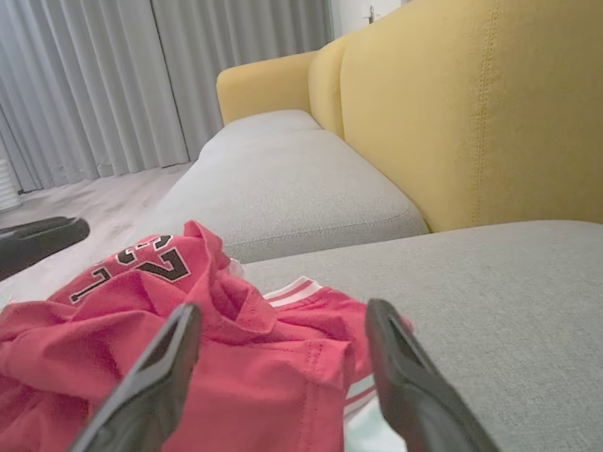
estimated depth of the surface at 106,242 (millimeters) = 1913
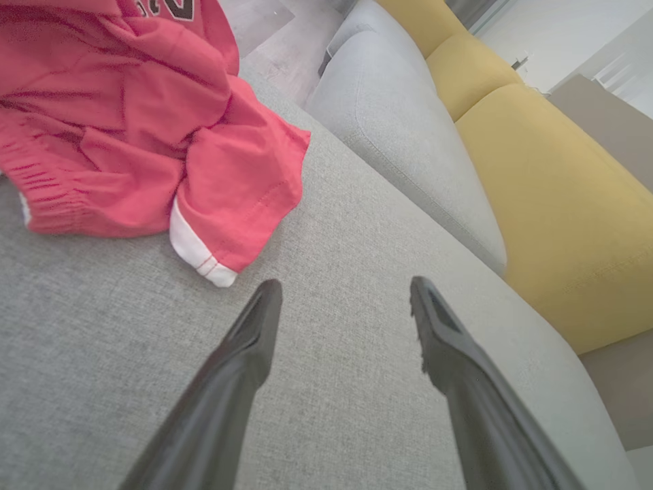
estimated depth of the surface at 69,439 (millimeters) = 114
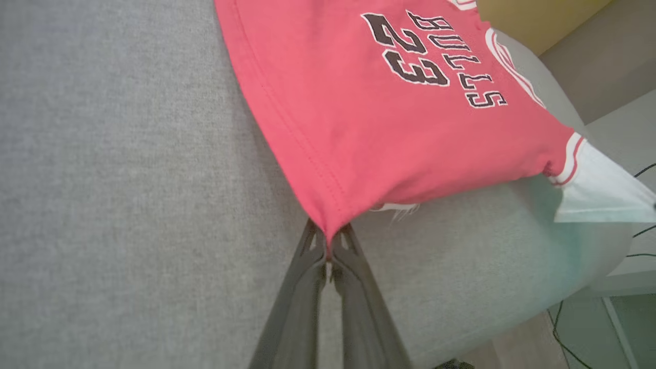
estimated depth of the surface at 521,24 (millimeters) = 612
